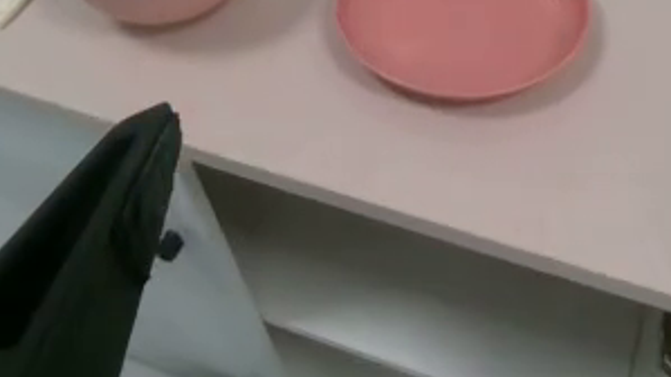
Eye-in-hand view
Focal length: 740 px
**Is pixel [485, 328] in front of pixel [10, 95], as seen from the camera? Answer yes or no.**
no

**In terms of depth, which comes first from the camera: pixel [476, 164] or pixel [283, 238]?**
I'd say pixel [476, 164].

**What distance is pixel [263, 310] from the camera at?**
The depth is 0.771 meters.

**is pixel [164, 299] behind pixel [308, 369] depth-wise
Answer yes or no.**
no

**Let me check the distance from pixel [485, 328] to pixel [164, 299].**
Roughly 0.337 meters.

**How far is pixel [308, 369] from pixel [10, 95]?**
Around 0.632 meters.

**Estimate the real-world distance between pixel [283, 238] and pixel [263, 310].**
~0.083 meters

